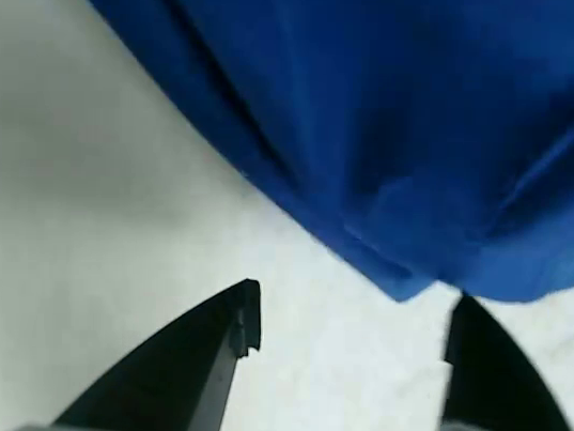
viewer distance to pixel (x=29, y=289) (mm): 148
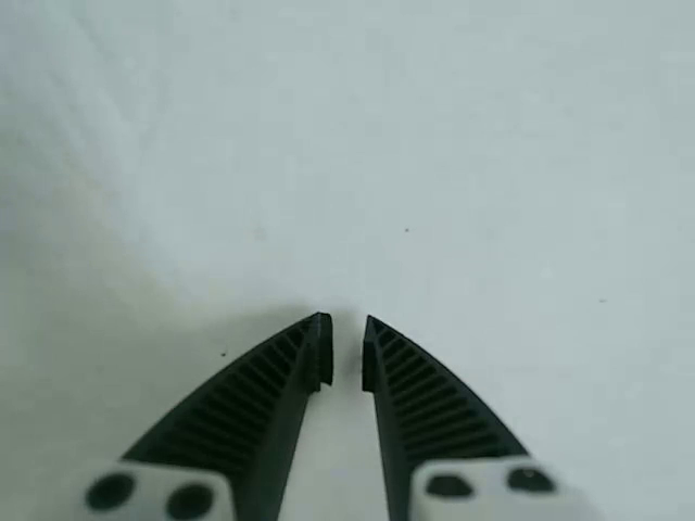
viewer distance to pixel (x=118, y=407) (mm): 130
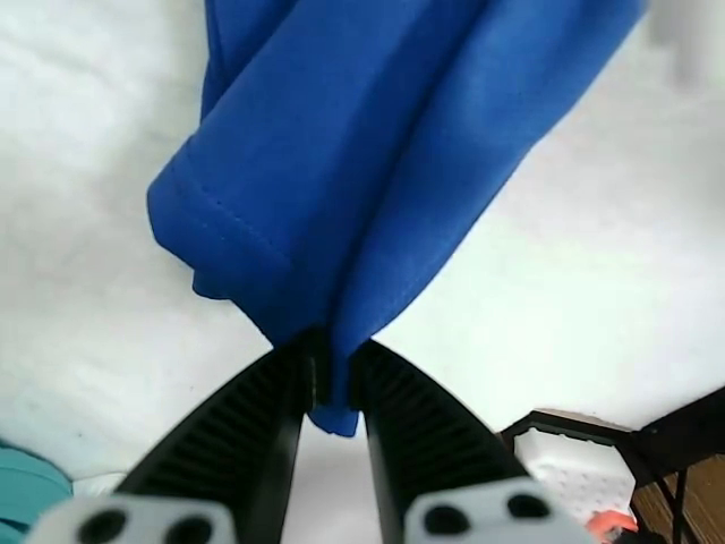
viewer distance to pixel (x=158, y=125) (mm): 146
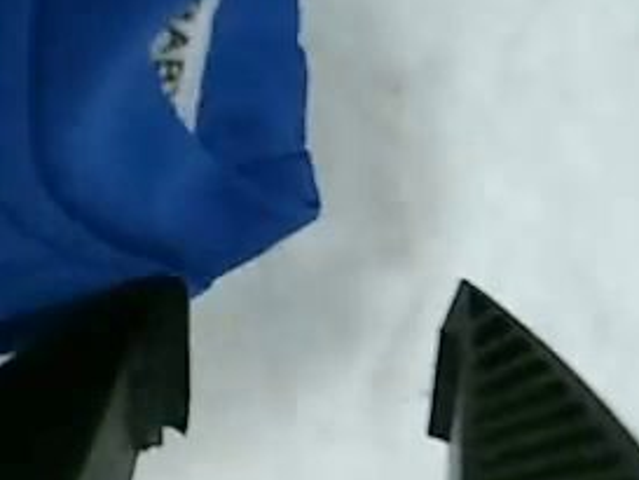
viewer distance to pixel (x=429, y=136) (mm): 131
